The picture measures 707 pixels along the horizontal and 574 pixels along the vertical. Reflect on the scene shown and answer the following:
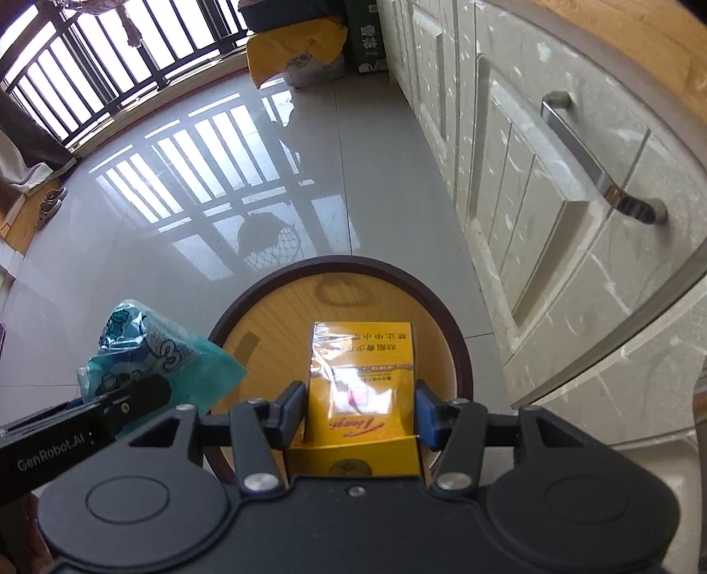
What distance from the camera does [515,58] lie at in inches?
7.00

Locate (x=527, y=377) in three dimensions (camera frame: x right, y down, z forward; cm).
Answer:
(18.1, 7.7, 32.2)

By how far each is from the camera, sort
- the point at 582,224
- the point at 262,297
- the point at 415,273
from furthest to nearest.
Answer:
the point at 415,273, the point at 262,297, the point at 582,224

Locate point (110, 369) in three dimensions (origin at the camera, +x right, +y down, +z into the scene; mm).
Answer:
(-139, 35, 141)

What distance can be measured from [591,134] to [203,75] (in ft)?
6.147

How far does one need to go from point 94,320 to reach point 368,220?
0.817 metres

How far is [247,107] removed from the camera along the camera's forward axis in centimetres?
106.2

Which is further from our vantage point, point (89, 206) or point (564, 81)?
point (89, 206)

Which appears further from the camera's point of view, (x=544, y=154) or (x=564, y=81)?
(x=544, y=154)

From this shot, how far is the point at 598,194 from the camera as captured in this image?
14.8cm

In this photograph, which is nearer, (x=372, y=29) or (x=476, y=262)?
(x=476, y=262)

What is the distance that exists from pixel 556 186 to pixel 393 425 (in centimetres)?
19.6

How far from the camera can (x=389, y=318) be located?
36.0 cm

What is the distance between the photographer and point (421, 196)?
2.228ft

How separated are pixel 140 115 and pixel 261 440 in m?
2.153

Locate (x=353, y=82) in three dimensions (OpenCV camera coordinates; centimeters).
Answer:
(-2.9, -80.5, 98.6)

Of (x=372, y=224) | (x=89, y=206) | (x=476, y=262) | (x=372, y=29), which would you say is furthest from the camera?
(x=89, y=206)

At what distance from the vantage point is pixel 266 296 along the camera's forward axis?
0.324 m

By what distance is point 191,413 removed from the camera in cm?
8.2

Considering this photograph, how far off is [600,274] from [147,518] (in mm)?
228

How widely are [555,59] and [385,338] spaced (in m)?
0.199

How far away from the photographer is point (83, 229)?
980mm

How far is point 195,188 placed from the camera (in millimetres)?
870
